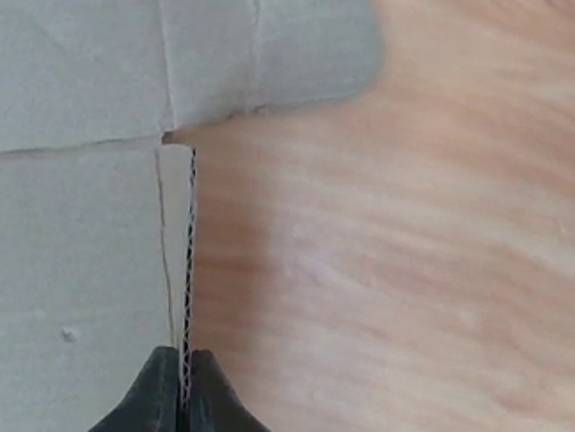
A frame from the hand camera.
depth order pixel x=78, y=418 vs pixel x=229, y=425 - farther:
Pixel x=78, y=418.
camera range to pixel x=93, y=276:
16.8 cm.
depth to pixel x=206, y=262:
18.3 cm.
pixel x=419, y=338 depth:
19.5 cm.
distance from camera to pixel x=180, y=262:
17.0 cm.
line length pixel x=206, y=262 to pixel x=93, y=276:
3.1 cm.
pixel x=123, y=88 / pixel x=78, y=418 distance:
8.4 cm.
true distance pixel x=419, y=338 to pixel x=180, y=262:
7.2 cm.
